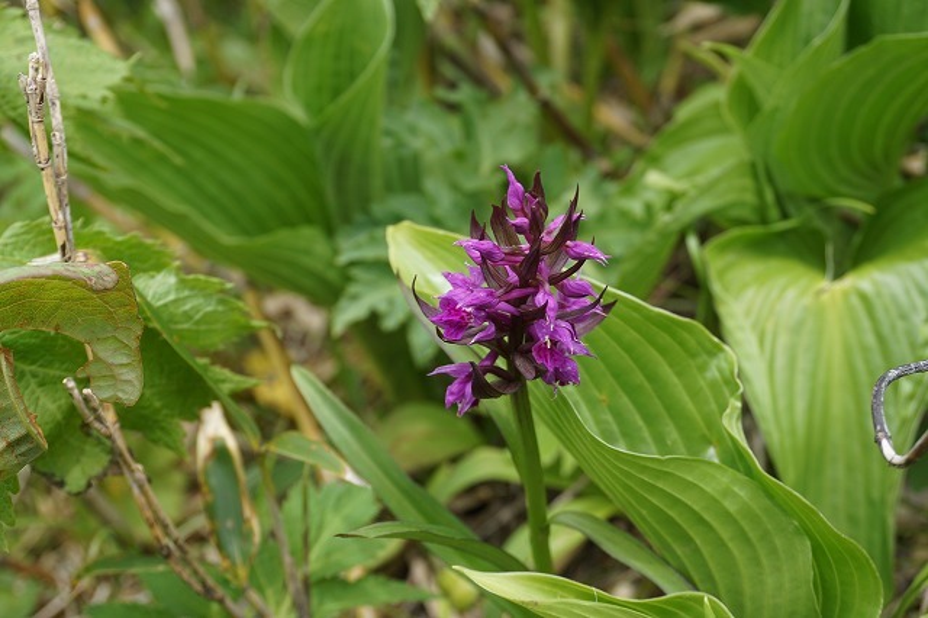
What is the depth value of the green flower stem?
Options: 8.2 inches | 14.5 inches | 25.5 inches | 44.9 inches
14.5 inches

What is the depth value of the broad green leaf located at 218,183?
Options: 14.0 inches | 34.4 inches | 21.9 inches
21.9 inches

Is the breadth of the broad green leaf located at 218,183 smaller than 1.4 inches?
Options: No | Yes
No

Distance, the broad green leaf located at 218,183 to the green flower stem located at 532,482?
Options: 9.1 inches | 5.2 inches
9.1 inches

